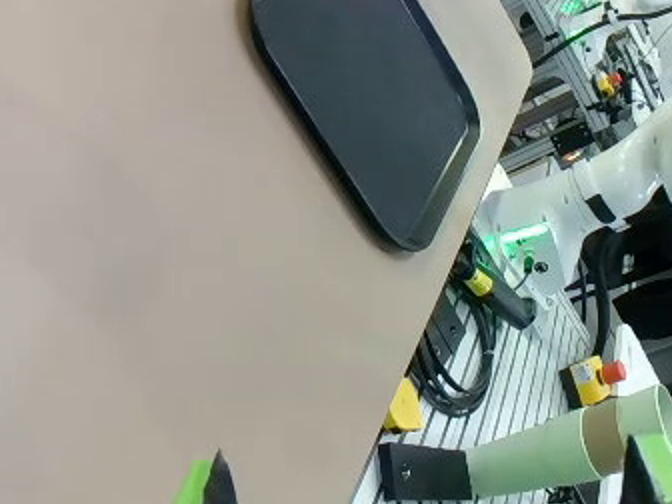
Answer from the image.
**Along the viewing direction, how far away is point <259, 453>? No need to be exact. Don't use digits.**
forty centimetres

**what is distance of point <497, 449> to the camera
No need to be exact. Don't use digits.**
eighty-one centimetres

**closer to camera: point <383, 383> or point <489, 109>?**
point <383, 383>

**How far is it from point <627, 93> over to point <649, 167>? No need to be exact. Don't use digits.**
one hundred sixty-eight centimetres

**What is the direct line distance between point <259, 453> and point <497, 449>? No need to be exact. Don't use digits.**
forty-nine centimetres

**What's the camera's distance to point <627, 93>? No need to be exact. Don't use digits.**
two hundred forty-eight centimetres

